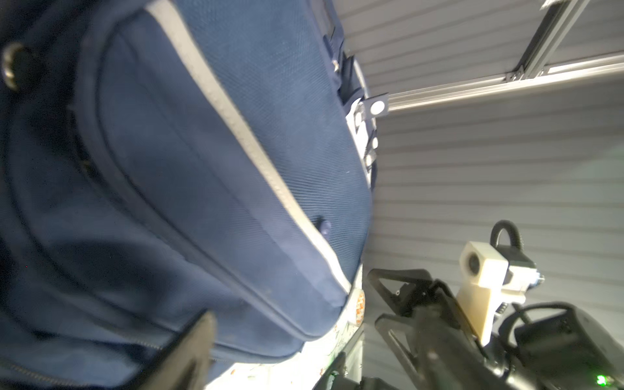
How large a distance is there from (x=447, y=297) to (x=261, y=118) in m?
0.263

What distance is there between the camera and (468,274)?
0.218 meters

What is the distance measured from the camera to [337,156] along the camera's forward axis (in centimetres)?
18.6

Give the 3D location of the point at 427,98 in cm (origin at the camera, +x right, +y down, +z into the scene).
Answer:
(39.2, -30.5, 73.9)

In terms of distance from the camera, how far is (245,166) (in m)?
0.108

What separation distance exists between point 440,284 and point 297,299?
0.206 metres

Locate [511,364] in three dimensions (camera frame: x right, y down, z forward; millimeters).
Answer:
(204, 163, 223)

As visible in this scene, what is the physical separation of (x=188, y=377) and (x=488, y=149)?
83.4cm

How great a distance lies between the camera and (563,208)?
56.4 cm

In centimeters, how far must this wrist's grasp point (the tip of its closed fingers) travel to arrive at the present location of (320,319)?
9.3

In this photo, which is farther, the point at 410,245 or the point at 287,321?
the point at 410,245

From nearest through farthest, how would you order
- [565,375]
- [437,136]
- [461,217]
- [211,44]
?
1. [211,44]
2. [565,375]
3. [461,217]
4. [437,136]

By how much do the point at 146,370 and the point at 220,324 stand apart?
2.38 inches

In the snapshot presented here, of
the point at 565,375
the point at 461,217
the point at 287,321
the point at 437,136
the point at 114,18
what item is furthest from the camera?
the point at 437,136

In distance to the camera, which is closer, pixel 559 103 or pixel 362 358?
pixel 559 103

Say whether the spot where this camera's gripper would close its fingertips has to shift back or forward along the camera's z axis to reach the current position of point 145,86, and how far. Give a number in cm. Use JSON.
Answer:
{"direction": "back", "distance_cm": 1.9}

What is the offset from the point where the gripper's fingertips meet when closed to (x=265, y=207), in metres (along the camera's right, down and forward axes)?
(-0.025, -0.044, 0.027)

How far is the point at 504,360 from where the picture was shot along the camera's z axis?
22.4 centimetres

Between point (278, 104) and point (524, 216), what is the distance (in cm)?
77.2

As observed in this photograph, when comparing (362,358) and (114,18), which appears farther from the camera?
(362,358)

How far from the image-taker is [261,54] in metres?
0.114

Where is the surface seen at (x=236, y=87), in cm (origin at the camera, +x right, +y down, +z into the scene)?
(-3.5, -4.7, 10.2)

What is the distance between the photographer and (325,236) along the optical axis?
172 millimetres

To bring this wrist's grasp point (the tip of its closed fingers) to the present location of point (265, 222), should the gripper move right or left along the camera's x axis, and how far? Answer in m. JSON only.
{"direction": "left", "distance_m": 0.025}

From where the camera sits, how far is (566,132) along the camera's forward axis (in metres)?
0.578

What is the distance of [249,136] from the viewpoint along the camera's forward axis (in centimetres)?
11.0

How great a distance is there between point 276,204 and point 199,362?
0.073 metres
